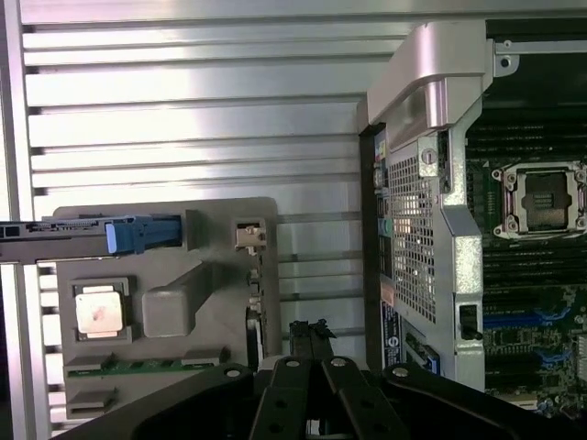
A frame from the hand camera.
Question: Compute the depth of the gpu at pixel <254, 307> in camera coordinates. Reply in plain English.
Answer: Approximately 11.6 in.

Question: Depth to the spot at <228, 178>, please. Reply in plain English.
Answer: I'd estimate 14.3 in.

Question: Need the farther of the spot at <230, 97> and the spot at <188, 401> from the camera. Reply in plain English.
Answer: The spot at <230, 97>.

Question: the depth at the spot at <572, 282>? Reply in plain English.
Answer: Looks like 13.9 in.

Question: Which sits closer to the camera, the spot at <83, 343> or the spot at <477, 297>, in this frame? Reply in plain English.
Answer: Pretty sure it's the spot at <477, 297>.

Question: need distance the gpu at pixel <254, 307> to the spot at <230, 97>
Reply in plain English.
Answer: ~8.2 in

